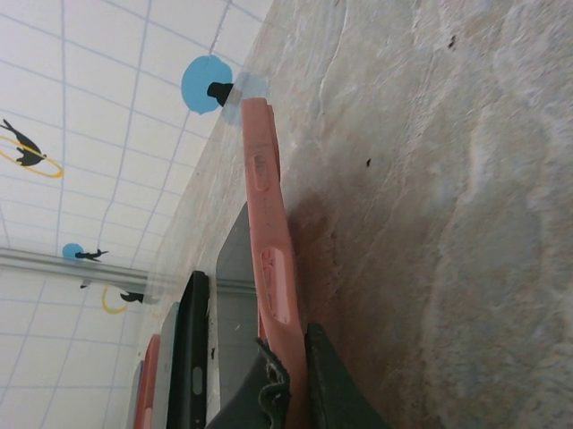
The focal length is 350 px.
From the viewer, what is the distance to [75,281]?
78.8 centimetres

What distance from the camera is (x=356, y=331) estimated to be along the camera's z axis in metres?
0.12

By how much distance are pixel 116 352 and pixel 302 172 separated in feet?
2.46

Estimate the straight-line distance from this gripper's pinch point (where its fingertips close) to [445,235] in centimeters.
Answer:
5.0

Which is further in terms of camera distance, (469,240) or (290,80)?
(290,80)

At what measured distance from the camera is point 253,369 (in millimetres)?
69

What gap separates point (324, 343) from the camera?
0.261 feet

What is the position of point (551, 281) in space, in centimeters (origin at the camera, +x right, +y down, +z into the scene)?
(5.3, 1.3, 7.0)

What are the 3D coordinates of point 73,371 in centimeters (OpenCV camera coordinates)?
(-43.5, 31.5, 69.7)

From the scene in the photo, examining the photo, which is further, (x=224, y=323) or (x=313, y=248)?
(x=224, y=323)

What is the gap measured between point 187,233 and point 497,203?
1.379 feet

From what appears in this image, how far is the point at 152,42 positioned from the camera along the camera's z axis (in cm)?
40.0

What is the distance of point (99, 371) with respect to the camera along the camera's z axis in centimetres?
71.8

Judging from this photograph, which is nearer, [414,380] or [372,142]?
[414,380]

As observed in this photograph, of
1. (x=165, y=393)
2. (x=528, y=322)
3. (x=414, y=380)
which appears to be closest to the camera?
(x=528, y=322)

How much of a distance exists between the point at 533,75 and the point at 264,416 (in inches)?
3.79

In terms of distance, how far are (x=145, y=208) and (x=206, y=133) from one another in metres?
0.23

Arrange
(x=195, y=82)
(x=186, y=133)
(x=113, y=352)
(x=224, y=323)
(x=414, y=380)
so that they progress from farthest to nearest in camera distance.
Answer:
(x=113, y=352) → (x=186, y=133) → (x=195, y=82) → (x=224, y=323) → (x=414, y=380)

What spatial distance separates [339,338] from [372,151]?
0.235ft

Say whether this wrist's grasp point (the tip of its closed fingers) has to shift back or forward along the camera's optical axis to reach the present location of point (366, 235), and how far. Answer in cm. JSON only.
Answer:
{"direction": "forward", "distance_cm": 3.2}

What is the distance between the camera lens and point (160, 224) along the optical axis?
0.69 meters

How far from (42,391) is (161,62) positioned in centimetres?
65.3

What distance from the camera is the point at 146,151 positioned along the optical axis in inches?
21.06

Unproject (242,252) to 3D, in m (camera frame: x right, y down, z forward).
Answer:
(-0.031, 0.024, 0.225)

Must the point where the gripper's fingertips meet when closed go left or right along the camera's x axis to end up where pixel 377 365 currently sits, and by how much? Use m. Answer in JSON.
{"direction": "right", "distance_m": 0.025}

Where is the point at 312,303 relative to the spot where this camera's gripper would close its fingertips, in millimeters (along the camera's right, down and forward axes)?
(8, 3, 54)

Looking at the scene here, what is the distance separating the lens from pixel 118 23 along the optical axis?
1.250ft
